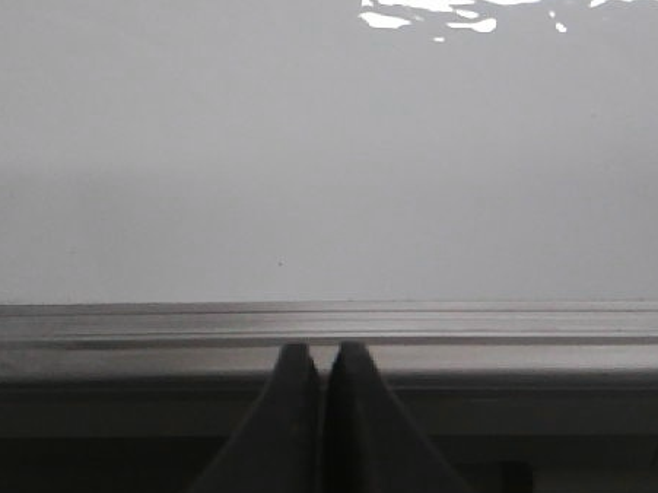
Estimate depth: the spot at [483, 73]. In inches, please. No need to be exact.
8 inches
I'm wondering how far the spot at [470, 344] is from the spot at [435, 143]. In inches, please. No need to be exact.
2 inches
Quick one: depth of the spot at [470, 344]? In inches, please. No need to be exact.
7 inches
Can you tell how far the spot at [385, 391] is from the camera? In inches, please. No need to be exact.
4 inches
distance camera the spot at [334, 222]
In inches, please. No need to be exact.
7 inches
